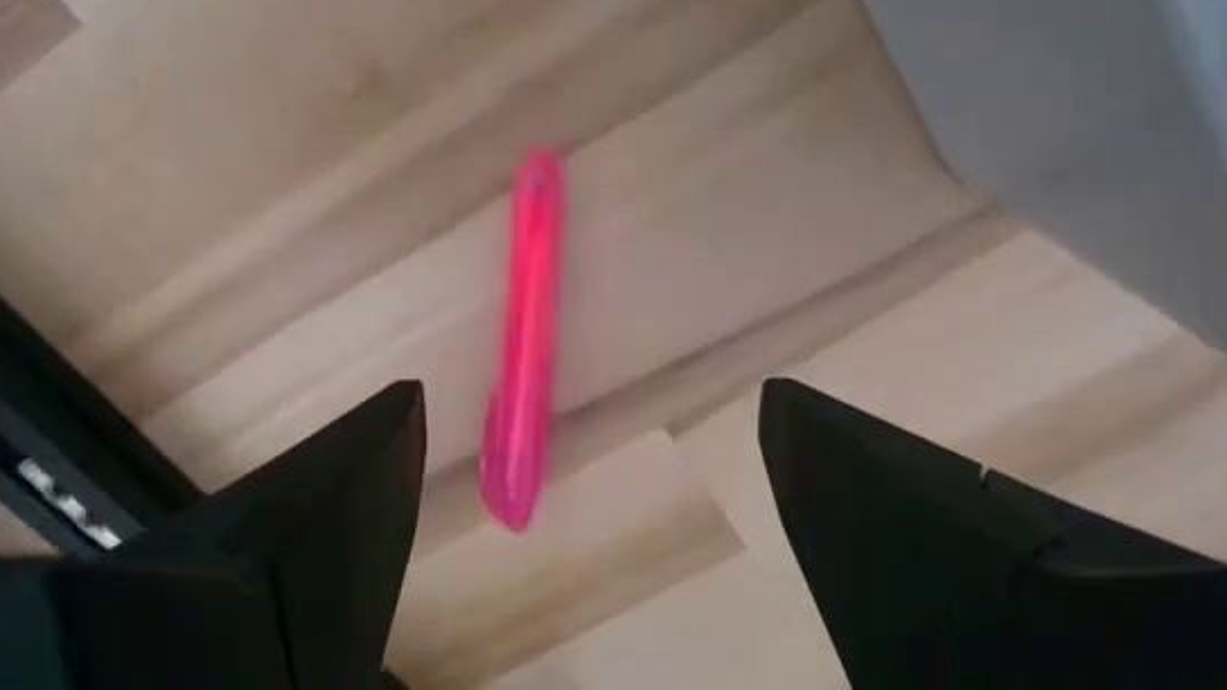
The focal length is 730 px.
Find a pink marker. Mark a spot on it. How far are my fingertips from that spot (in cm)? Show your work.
Where the fingertips would meet: at (601, 418), depth ≈ 11.0 cm
Pink marker: at (526, 339), depth ≈ 15.7 cm
Forward = object depth - fingertip depth = 15.7 - 11.0 = 4.7 cm
Right of the fingertips ≈ -1.2 cm
Down from the fingertips ≈ -0.9 cm
Total distance = √(forward² + right² + down²) = √(4.7² + (-1.2)² + (-0.9)²) = 4.9 cm
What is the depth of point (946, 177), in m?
0.15
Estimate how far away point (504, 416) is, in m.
0.17
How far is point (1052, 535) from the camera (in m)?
0.06
